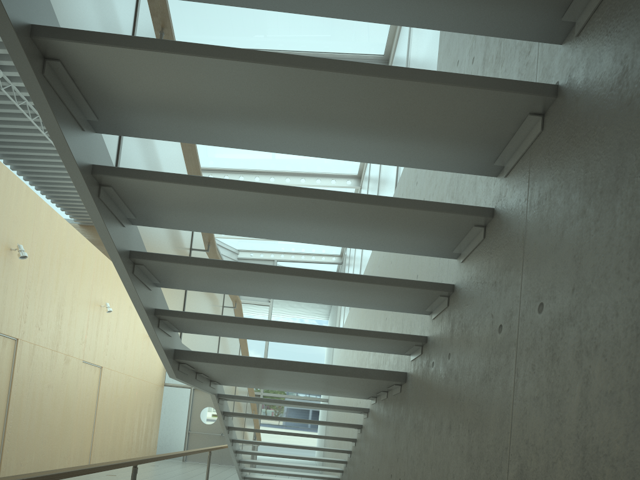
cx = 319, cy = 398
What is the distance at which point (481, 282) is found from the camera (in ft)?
6.80

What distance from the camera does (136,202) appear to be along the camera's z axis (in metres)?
2.19

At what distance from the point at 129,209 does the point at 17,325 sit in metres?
6.07

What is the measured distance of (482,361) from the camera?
6.47 ft

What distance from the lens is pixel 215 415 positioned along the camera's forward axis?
49.9ft

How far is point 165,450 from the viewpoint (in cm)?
1504

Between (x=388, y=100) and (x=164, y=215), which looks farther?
(x=164, y=215)

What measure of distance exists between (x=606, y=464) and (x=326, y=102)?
133 cm

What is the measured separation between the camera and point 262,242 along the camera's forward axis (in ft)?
48.2

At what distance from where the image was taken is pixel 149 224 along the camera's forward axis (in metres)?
2.42

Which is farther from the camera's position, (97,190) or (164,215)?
(164,215)

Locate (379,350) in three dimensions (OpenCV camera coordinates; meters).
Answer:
(0.37, -0.31, 3.34)

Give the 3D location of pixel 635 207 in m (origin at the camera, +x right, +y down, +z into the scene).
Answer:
(0.65, -0.39, 1.09)

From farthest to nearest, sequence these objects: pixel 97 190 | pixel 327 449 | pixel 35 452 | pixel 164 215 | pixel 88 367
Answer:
pixel 88 367 > pixel 35 452 > pixel 327 449 > pixel 164 215 > pixel 97 190

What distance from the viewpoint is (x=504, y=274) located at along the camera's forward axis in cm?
183

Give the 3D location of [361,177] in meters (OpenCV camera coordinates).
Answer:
(0.81, -4.30, 10.32)

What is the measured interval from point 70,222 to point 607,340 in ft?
44.5

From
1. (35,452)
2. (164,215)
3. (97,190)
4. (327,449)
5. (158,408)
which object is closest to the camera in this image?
(97,190)

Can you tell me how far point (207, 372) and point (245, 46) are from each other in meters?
5.16

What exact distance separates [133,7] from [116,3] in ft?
0.67

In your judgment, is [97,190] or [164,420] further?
[164,420]

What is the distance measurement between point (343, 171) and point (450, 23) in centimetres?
938

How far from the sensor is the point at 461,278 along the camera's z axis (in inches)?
93.3
